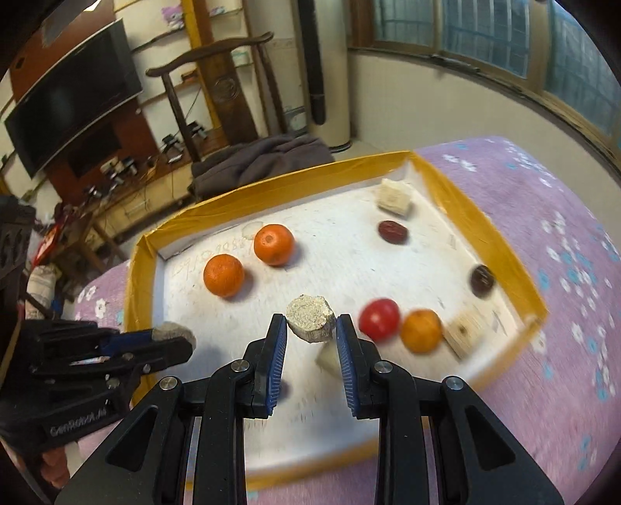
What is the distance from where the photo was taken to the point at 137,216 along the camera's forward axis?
4.289 feet

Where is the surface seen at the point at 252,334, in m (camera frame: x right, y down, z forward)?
(-0.043, 0.058, 0.176)

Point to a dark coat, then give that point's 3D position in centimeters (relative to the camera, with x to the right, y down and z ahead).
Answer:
(264, 159), at (-13.8, -31.6, 69.9)

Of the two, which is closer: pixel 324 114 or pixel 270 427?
pixel 270 427

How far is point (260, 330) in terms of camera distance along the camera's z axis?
0.18m

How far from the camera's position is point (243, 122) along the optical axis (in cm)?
73.0

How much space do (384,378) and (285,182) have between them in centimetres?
19.8

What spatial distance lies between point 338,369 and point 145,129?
2.03 metres

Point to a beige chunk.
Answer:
(310, 318)

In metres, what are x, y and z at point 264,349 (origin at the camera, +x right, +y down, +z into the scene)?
(-0.017, 0.035, 0.088)

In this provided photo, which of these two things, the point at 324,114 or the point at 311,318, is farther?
the point at 324,114

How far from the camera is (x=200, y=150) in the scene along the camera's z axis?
1.39 metres

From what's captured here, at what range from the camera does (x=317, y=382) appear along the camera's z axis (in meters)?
0.15

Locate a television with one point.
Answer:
[74, 116]

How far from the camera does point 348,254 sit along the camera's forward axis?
0.21 metres

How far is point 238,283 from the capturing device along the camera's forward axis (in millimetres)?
183

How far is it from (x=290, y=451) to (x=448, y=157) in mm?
411

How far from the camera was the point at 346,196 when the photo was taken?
25.4 centimetres

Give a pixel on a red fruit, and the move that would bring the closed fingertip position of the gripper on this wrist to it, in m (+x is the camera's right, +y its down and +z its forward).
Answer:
(379, 318), offset (0.046, 0.003, 0.021)

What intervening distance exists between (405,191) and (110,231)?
1.81 metres
